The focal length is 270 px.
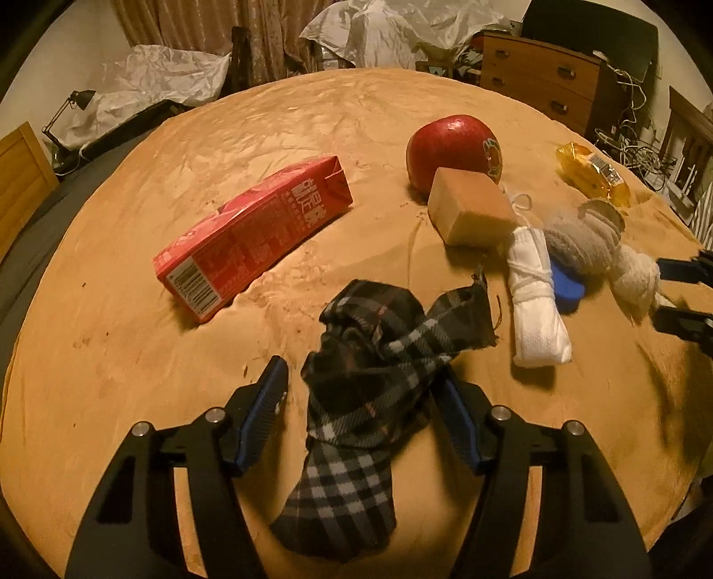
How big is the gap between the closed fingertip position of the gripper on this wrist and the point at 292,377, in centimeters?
3.3

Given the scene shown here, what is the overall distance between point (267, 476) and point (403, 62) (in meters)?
1.953

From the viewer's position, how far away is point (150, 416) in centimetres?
10.4

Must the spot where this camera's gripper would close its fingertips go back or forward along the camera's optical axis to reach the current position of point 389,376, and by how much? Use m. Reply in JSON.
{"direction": "back", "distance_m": 0.052}

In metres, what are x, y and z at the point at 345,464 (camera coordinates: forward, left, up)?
(0.073, 0.005, -0.053)

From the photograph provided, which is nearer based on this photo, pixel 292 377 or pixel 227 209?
pixel 292 377

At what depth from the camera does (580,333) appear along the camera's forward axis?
125mm

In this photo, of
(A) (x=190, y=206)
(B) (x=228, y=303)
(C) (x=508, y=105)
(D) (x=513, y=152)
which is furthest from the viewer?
(C) (x=508, y=105)

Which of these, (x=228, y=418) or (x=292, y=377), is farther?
(x=292, y=377)

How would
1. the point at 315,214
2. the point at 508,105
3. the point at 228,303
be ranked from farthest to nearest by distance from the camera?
the point at 508,105, the point at 315,214, the point at 228,303

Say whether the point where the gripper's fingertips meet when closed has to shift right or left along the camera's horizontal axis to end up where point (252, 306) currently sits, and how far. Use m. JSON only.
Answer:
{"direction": "left", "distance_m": 0.059}

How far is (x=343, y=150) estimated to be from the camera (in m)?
0.279

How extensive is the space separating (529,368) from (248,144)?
0.415 metres

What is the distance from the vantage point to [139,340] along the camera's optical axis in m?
0.134

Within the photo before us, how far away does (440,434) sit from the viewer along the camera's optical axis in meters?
0.103

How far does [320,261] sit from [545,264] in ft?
0.431

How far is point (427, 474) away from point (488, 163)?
0.185 metres

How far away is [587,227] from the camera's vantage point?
127mm

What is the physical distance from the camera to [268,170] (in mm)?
260

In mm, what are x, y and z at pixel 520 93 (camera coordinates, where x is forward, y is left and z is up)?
(940, -829, 1040)

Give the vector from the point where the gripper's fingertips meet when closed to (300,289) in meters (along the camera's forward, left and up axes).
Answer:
(0.019, 0.033, 0.037)

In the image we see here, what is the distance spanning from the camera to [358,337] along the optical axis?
86 mm

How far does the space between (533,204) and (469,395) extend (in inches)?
8.06

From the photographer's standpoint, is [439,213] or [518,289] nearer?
[518,289]

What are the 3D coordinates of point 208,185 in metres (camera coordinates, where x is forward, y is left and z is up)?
(0.256, 0.171, 0.122)

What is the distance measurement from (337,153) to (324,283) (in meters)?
0.194

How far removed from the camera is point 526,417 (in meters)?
0.103
